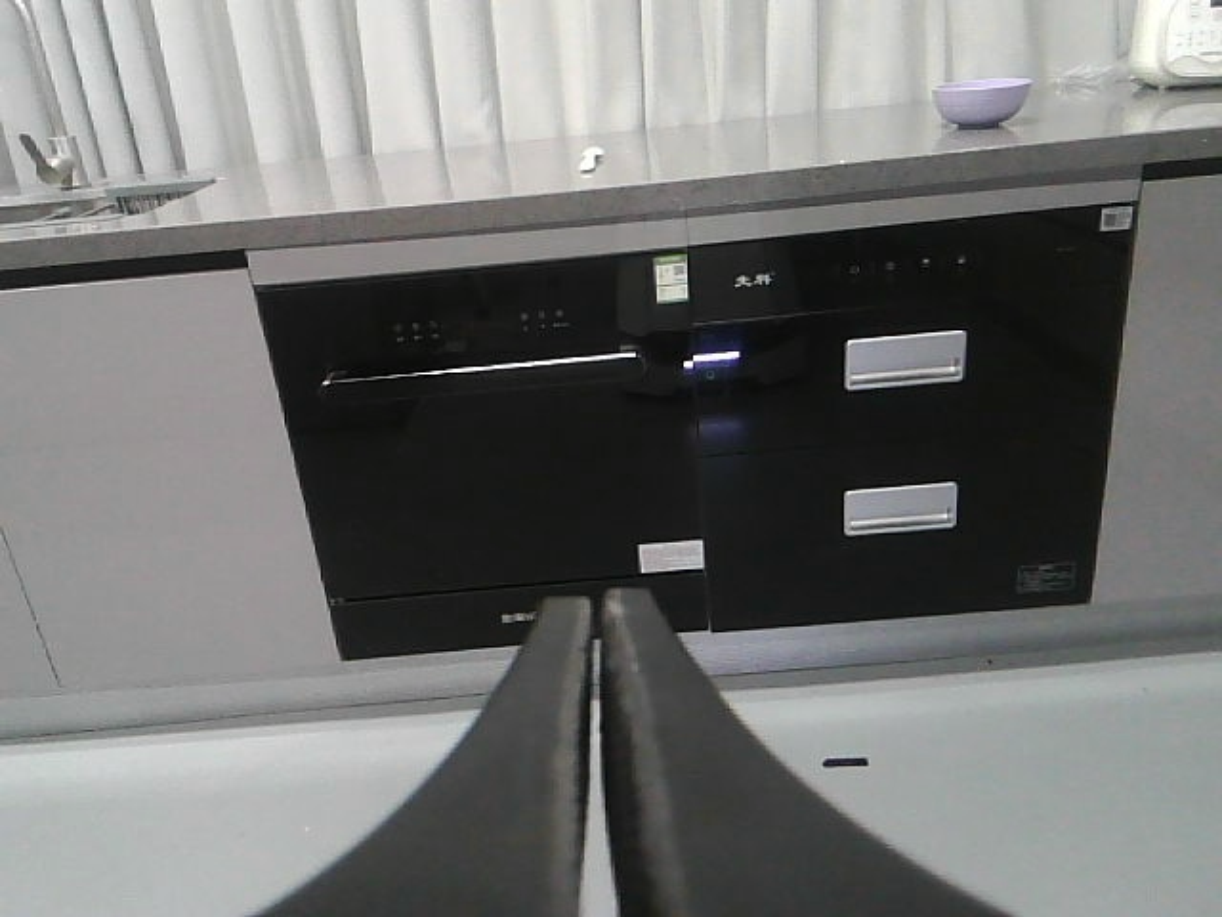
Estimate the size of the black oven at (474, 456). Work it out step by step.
Actual span ≈ 56.5 cm
Edges: (299, 472), (693, 438)
Apparent span = √((693 - 299)² + (472 - 438)²) = 395 px
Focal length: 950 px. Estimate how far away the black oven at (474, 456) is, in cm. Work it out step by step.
Distance from the camera = focal length · actual span / apparent span = 950 · 56.5 / 395 = 135.9 cm
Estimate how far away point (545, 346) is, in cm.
130.4
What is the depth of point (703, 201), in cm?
121.9
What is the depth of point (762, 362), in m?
1.318
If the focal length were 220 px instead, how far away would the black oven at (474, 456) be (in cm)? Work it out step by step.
Distance from the camera = focal length · actual span / apparent span = 220 · 56.5 / 395 = 31.5 cm
